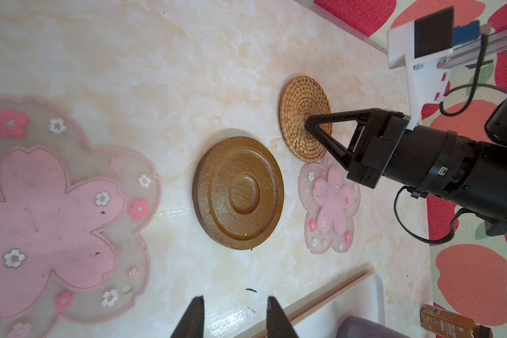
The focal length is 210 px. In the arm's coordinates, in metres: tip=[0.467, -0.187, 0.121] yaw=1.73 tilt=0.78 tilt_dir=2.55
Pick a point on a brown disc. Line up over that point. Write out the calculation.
Brown disc: at (238, 182)
Going straight down, the gripper lands at: (167, 256)
Offset right in the image ≈ 0.070 m
Offset up in the image ≈ 0.063 m
Image right, in the arm's axes = (cos(yaw), sin(yaw)) = (cos(1.73), sin(1.73)) = (-0.159, 0.987)
Image up, in the arm's axes = (-sin(yaw), cos(yaw)) = (-0.987, -0.159)
Move = offset right × image right + offset up × image up = 0.070 × (-0.159, 0.987) + 0.063 × (-0.987, -0.159) = (-0.073, 0.059) m
Target = tip + move = (0.467, -0.187) + (-0.073, 0.059) = (0.394, -0.128) m
Distance to move = √((-0.073)² + 0.059²) = 0.094 m
Lined up before the move (within 0.02 m)? 0.094 ≥ 0.02, so no
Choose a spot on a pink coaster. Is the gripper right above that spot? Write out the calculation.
Pink coaster: at (330, 196)
Going straight down, the gripper lands at: (167, 256)
Offset right in the image ≈ 0.241 m
Offset up in the image ≈ 0.050 m
Image right, in the arm's axes = (cos(yaw), sin(yaw)) = (cos(1.73), sin(1.73)) = (-0.159, 0.987)
Image up, in the arm's axes = (-sin(yaw), cos(yaw)) = (-0.987, -0.159)
Move = offset right × image right + offset up × image up = 0.241 × (-0.159, 0.987) + 0.050 × (-0.987, -0.159) = (-0.088, 0.230) m
Target = tip + move = (0.467, -0.187) + (-0.088, 0.230) = (0.379, 0.043) m
Distance to move = √((-0.088)² + 0.230²) = 0.246 m
Lined up (within 0.02 m)? 0.246 ≥ 0.02, so no
